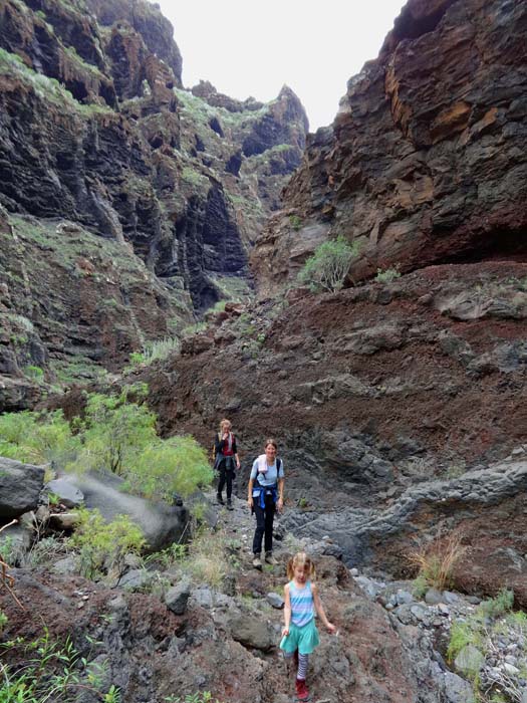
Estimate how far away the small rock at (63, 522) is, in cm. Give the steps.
Edge pixels: (47, 523), (79, 522)
True size ≈ 33.1 cm
Size in pixels = √((79 - 47)² + (523 - 522)²) = 32 px
Focal length ≈ 400 px
Depth = focal length · true size / size in pixels = 400 · 33.1 / 32 = 413.8 cm
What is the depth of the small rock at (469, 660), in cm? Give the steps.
Edge pixels: (454, 660), (484, 660)
True size ≈ 31.4 cm
Size in pixels = 484 - 454 = 30 px
Depth = focal length · true size / size in pixels = 400 · 31.4 / 30 = 418.7 cm
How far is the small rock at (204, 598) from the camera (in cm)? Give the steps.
Edge pixels: (191, 597), (214, 597)
True size ≈ 21.9 cm
Size in pixels = 214 - 191 = 23 px
Depth = focal length · true size / size in pixels = 400 · 21.9 / 23 = 380.9 cm
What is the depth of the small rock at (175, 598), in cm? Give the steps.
Edge pixels: (180, 581), (180, 615)
True size ≈ 27.2 cm
Size in pixels = 615 - 581 = 34 px
Depth = focal length · true size / size in pixels = 400 · 27.2 / 34 = 320.0 cm
